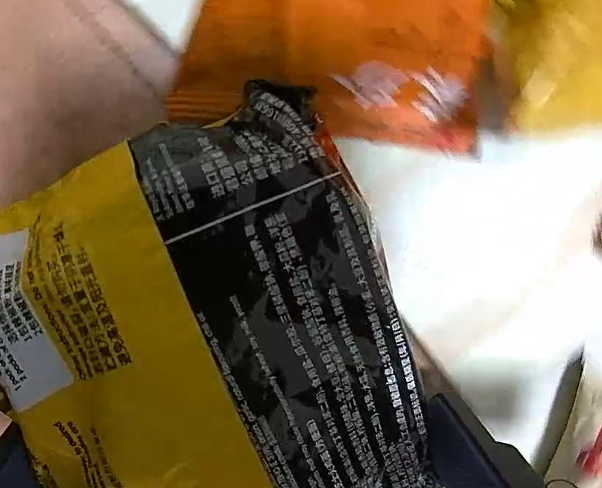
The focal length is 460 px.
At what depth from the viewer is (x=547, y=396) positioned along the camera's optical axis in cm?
17.6

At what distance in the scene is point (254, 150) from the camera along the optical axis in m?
0.089

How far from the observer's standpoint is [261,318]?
0.085 metres

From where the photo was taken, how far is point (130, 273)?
0.082m

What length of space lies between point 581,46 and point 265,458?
135 millimetres

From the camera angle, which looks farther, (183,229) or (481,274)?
(481,274)

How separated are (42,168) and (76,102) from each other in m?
0.029

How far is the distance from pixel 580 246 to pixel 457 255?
6.0cm

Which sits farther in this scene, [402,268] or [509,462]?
[402,268]

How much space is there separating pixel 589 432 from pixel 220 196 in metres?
0.195

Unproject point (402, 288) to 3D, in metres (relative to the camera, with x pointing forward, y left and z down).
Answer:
(0.168, -0.038, 0.016)

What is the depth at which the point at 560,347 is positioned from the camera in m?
0.174

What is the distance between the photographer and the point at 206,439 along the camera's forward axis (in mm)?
83

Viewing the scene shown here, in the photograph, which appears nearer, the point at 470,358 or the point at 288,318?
the point at 288,318

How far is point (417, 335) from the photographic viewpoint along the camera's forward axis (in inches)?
6.69

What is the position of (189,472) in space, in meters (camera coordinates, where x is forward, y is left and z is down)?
(0.082, 0.021, 0.046)

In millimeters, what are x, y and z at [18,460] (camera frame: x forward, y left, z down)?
(75, 59, 46)

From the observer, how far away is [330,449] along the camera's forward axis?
0.087 meters

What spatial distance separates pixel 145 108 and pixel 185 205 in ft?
0.286

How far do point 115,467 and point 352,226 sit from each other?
6.9 centimetres

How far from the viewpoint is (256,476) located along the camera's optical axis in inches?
3.29
